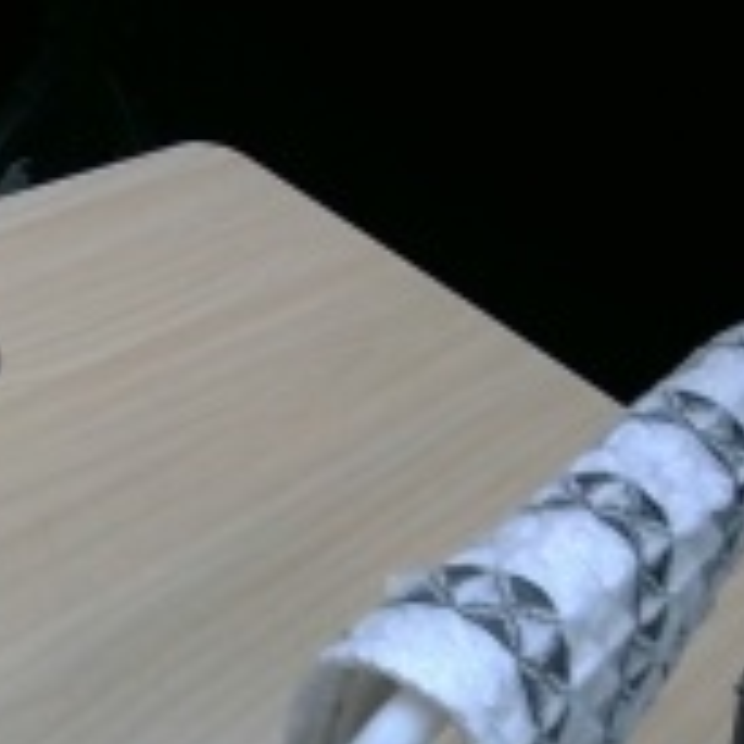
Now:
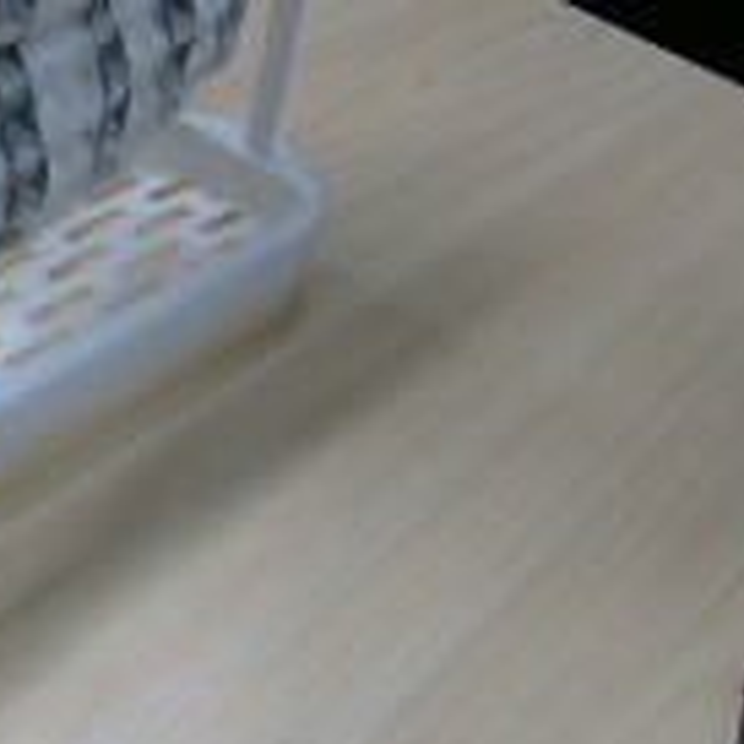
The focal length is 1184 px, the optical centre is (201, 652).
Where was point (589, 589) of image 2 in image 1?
out of view
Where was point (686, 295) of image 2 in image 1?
out of view
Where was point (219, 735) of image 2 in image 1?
out of view
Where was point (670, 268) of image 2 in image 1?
out of view
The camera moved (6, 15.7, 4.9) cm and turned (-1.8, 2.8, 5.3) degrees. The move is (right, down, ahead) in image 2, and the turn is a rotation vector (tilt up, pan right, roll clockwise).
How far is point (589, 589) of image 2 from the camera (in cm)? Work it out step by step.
In image 1: out of view, so can't triangulate
Depth ≈ 25.8 cm
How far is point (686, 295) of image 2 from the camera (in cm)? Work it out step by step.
In image 1: out of view, so can't triangulate
Depth ≈ 34.8 cm
